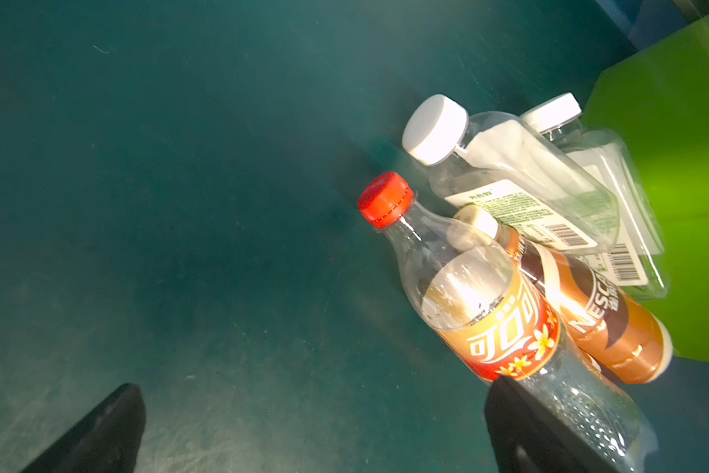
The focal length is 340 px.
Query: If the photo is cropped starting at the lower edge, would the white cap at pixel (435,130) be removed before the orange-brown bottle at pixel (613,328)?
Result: No
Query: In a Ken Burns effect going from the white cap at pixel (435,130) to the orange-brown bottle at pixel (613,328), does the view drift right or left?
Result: Right
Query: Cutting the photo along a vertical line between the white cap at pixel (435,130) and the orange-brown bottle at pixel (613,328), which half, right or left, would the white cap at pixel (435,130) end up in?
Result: Left
